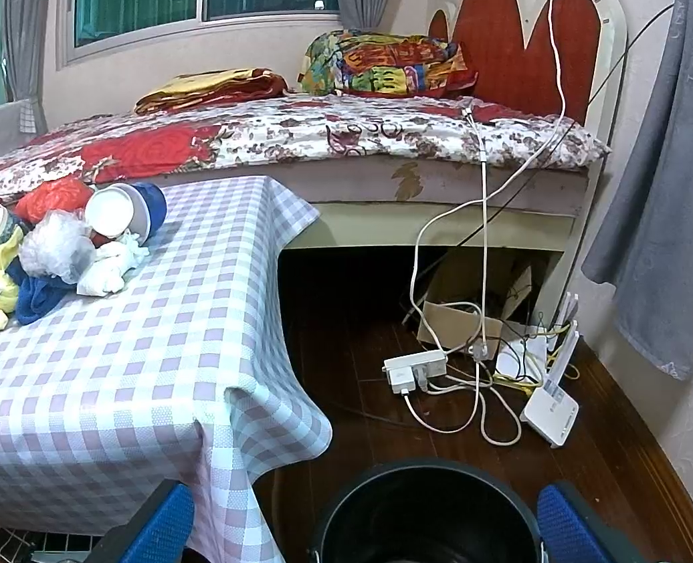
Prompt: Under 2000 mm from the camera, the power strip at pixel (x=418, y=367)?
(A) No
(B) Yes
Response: B

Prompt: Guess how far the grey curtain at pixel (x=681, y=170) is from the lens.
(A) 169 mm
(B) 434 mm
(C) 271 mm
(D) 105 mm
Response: B

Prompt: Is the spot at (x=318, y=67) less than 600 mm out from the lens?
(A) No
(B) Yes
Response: A

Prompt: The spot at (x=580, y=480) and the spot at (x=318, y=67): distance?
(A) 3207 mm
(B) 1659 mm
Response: B

